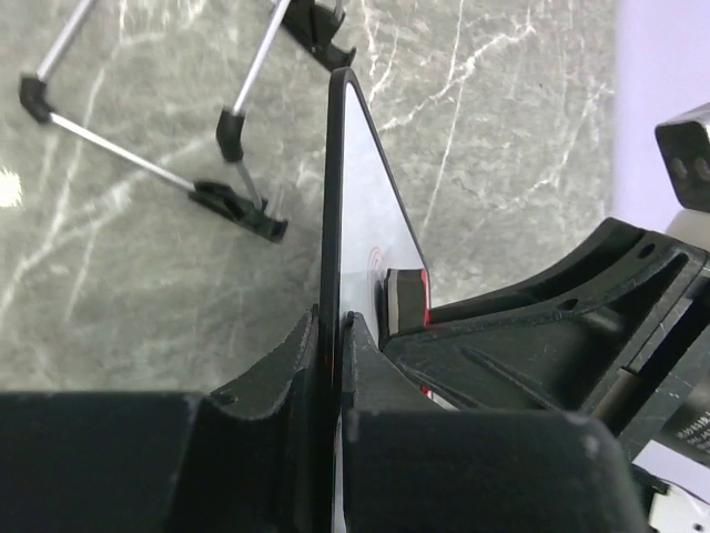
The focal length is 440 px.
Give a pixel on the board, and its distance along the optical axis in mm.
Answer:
[361, 189], 169 mm

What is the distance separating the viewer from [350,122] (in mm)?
160

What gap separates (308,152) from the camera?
350mm

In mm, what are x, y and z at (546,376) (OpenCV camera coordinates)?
(78, 44, 176)

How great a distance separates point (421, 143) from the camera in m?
0.427

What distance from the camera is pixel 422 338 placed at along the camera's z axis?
0.612 feet

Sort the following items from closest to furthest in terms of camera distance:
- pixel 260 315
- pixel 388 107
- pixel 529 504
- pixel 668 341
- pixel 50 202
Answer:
pixel 529 504 < pixel 668 341 < pixel 50 202 < pixel 260 315 < pixel 388 107

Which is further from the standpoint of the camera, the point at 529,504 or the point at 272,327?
the point at 272,327

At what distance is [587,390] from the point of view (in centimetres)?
16.5

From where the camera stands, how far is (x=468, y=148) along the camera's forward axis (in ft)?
1.547

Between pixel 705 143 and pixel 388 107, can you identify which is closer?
pixel 705 143

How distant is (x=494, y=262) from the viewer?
1.660 feet

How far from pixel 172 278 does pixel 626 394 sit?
260mm

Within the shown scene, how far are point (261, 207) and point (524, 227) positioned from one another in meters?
0.358

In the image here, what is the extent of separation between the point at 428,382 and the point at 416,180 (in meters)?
0.274

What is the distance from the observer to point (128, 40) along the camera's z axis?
0.268 m

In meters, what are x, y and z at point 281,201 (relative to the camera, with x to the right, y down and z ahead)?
(-0.056, -0.052, 0.336)

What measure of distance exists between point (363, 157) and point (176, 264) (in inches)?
6.84
